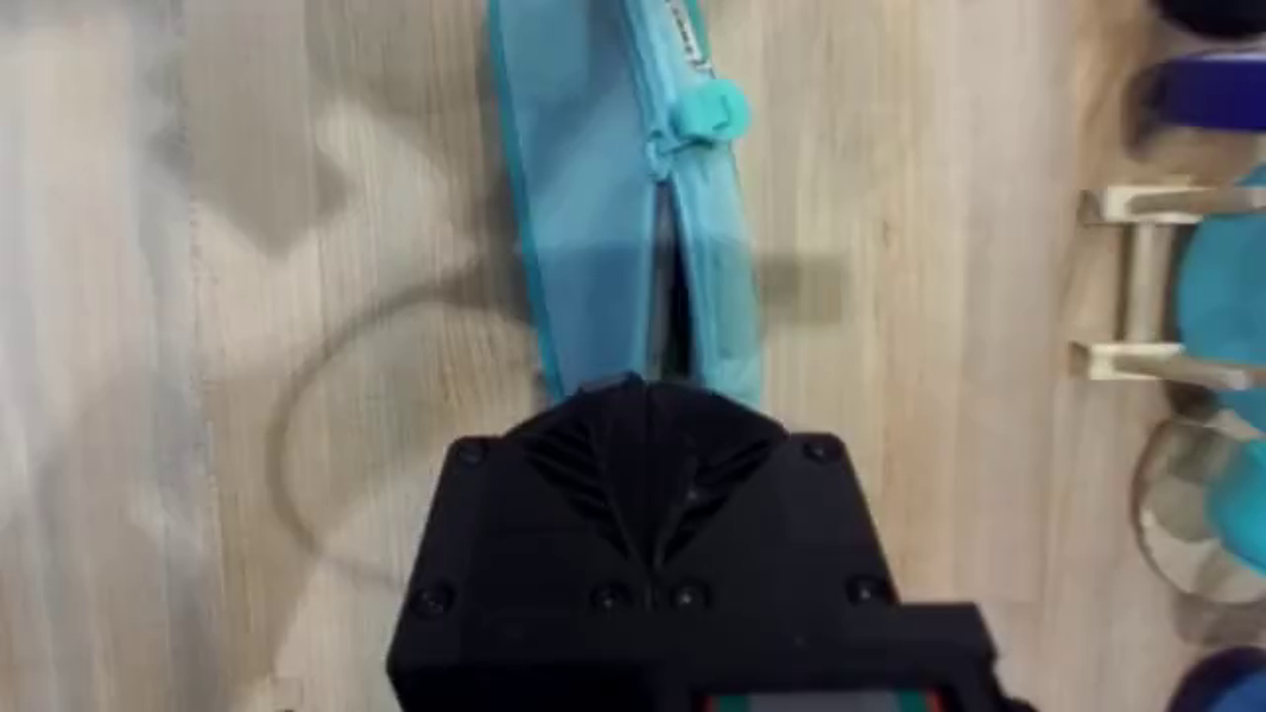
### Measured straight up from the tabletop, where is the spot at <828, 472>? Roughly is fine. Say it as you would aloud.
one hundred ninety millimetres

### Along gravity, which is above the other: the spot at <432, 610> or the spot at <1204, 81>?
the spot at <432, 610>

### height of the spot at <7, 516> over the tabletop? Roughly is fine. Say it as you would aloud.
zero millimetres

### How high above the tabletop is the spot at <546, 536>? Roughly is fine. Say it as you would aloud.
one hundred ninety-five millimetres

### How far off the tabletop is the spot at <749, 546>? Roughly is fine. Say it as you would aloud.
two hundred four millimetres

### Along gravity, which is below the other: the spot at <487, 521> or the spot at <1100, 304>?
the spot at <1100, 304>

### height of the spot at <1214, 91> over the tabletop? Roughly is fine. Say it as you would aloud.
fifty-four millimetres

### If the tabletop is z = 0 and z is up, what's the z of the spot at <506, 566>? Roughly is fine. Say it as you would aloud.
two hundred one millimetres

